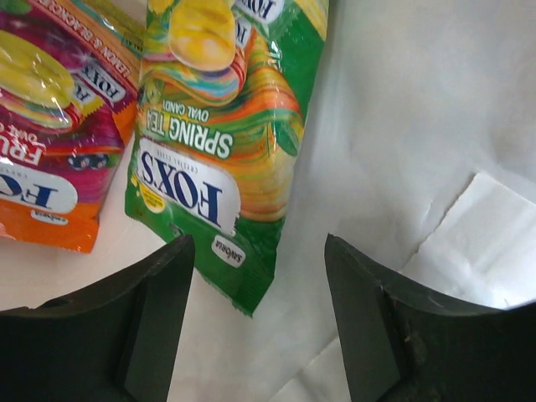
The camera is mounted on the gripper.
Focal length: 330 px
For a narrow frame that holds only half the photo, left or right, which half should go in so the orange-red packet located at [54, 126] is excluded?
right
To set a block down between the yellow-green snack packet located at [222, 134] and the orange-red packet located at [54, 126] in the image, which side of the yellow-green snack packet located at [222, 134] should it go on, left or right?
left
